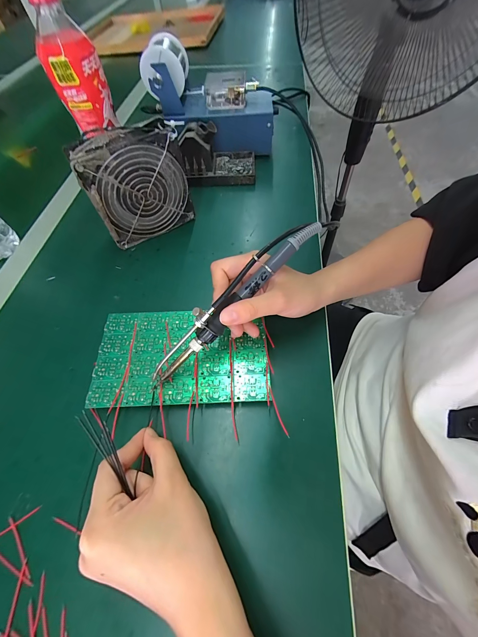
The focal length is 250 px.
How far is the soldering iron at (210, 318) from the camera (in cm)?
22.2
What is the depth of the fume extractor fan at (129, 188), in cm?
32.8
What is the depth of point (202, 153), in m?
0.378
